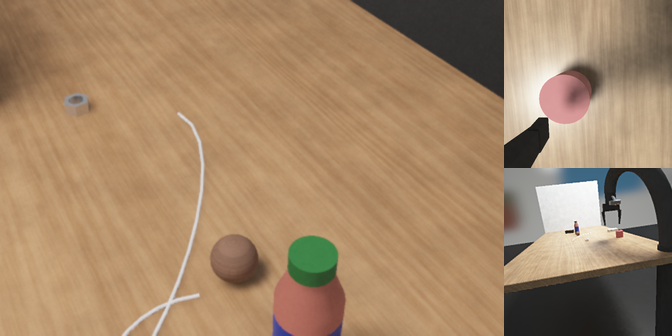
### Is the cylinder located at [565, 97] or is pixel [604, 24] the farther one from the camera?
Pixel [604, 24]

### How far is pixel [514, 37] away from the cylinder located at [565, 97]? Roughly is fine. Don't use digits.
One hundred three millimetres

### What depth does the camera see pixel [647, 37] at? Roughly is fine. Don't use digits.
Two hundred eight millimetres

### What depth does the camera see pixel [659, 64] at? Roughly is fine. Don't use digits.
Two hundred thirteen millimetres

### Which object has the greater depth, pixel [514, 37] or pixel [555, 120]?
Pixel [514, 37]

